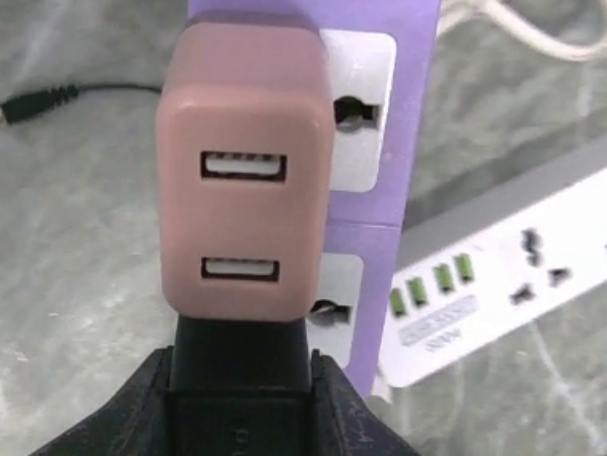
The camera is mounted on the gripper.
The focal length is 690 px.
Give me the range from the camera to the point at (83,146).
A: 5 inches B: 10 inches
B: 10 inches
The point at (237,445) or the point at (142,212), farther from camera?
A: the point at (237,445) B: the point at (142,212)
B: the point at (142,212)
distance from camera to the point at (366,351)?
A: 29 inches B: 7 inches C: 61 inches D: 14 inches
B: 7 inches
